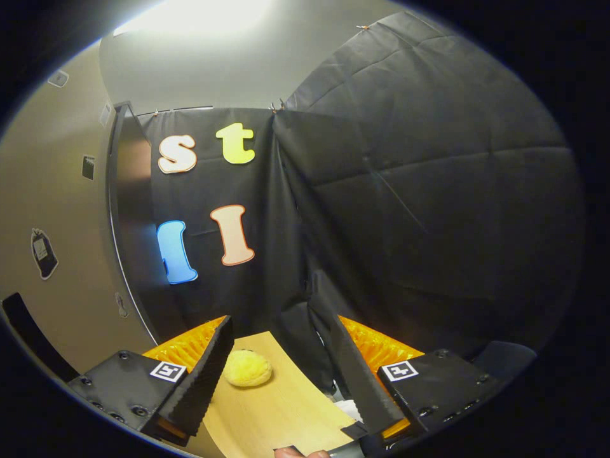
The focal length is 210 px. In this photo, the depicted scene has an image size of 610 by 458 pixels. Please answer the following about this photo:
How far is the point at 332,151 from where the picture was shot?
2.123 feet

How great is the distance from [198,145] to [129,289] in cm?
83.4

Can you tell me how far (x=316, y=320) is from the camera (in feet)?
3.033

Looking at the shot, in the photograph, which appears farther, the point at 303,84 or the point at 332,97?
the point at 303,84

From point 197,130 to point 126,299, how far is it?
934mm

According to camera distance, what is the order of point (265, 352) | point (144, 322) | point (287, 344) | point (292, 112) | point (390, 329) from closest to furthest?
point (144, 322) → point (390, 329) → point (265, 352) → point (292, 112) → point (287, 344)

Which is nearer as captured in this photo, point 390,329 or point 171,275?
point 390,329

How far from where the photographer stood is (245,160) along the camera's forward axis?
93.3cm

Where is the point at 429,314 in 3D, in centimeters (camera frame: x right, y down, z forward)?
(34.5, 25.4, 42.7)

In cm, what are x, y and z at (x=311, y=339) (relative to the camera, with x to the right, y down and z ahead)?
(5.2, 65.9, 92.6)

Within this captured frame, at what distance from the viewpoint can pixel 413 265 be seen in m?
0.463

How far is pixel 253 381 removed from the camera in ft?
1.487

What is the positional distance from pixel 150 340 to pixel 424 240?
653 mm

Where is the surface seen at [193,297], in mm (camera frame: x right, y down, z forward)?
(-496, 352, 764)

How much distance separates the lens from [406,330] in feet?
1.651

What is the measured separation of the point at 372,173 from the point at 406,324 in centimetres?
51.5

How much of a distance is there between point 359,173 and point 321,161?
202 millimetres

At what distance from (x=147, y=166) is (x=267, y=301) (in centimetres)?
88.8

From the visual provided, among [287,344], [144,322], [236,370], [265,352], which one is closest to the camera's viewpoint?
[144,322]

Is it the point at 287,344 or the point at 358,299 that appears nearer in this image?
the point at 358,299

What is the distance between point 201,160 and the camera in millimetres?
817

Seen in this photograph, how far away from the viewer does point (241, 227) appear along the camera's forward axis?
0.914 meters

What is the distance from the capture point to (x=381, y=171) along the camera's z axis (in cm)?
49.3
